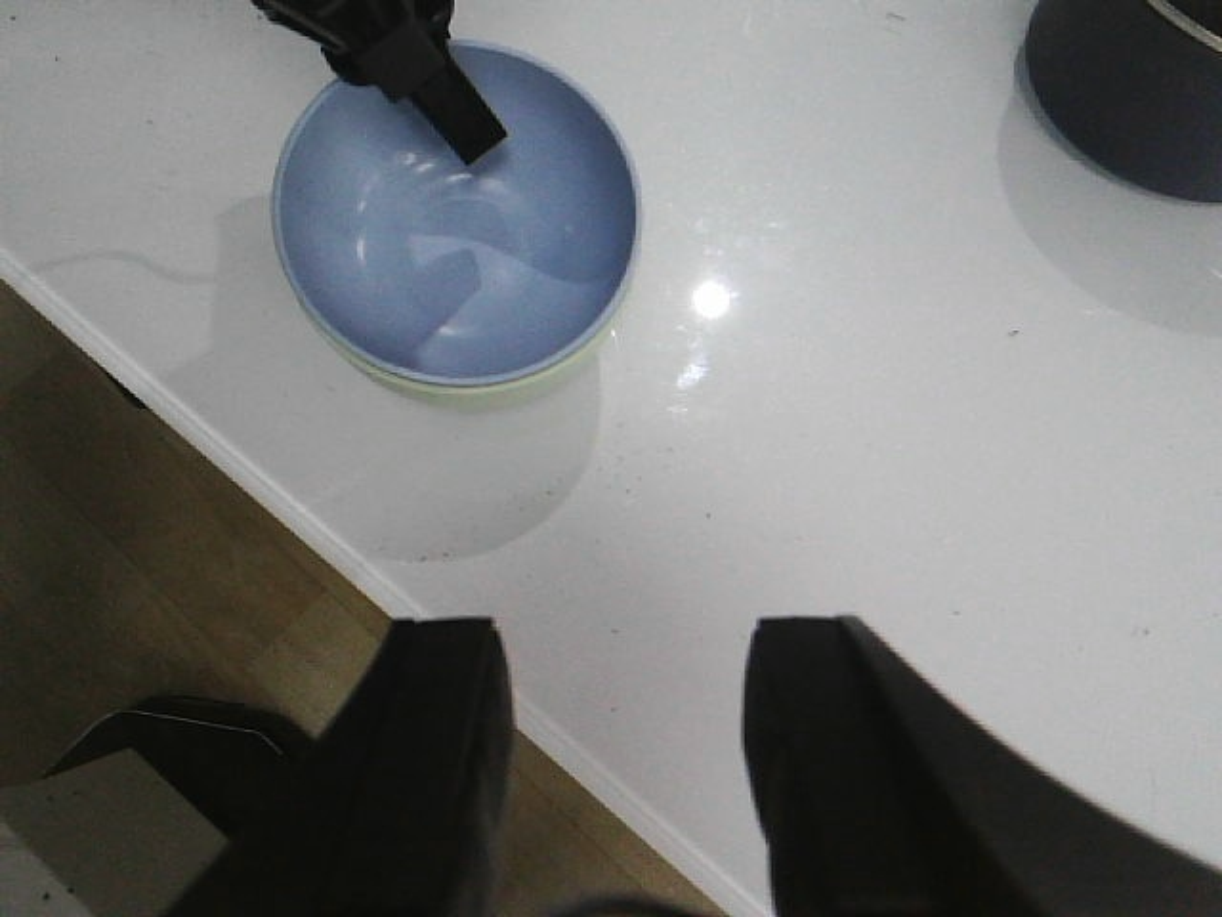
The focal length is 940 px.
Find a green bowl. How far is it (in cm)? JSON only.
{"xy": [459, 386], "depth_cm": 33.7}
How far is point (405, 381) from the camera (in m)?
0.339
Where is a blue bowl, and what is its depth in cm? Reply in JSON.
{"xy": [478, 228], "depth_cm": 40.2}
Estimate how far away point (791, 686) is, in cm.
9.7
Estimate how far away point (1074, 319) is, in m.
0.432
